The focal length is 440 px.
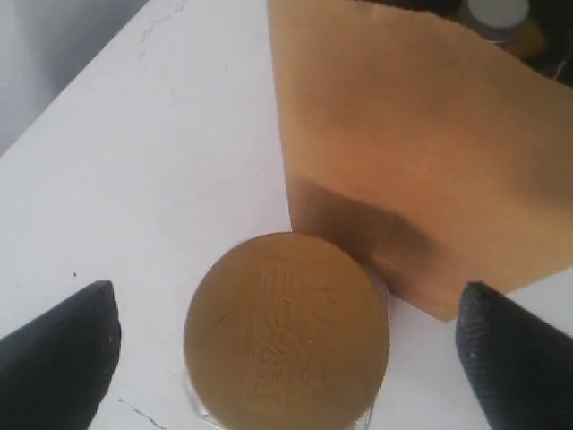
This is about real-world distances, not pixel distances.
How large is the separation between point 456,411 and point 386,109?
266 mm

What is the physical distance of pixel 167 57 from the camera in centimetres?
46.8

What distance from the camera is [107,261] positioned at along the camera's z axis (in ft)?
1.258

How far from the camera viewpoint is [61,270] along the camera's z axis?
0.382 metres

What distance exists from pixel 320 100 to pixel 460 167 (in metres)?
0.061

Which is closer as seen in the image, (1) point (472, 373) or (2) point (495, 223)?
(1) point (472, 373)

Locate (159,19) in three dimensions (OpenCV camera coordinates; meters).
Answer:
(-0.139, -0.194, 0.490)

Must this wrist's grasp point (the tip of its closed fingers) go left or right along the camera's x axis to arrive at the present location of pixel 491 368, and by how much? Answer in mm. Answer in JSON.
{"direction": "right", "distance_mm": 46}

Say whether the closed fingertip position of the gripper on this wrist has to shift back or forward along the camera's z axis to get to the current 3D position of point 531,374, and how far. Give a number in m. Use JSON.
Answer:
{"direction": "back", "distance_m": 0.032}

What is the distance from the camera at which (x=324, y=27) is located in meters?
0.146

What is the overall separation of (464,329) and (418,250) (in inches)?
5.62

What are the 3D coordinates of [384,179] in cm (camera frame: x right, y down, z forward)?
(4.6, -0.7, 20.4)

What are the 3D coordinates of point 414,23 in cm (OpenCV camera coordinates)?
(3.7, -5.0, 12.9)

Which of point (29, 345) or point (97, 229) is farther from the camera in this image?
point (97, 229)

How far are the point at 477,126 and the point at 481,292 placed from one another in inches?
2.60

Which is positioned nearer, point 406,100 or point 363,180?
point 406,100

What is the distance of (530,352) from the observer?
0.088 metres

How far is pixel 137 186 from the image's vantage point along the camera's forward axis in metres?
0.410

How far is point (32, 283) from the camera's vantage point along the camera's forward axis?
1.240 feet

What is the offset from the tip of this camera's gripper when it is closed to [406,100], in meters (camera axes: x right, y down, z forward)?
(0.041, -0.065, 0.036)

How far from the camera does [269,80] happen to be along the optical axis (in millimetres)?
450

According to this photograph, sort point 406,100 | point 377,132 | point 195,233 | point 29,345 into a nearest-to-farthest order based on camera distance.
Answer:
point 29,345 < point 406,100 < point 377,132 < point 195,233

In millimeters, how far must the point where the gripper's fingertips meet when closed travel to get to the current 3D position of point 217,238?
275

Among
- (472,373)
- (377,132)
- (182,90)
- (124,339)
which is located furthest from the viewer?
(182,90)

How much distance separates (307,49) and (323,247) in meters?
0.083

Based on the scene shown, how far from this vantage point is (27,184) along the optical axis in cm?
41.4

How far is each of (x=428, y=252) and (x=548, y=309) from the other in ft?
0.573
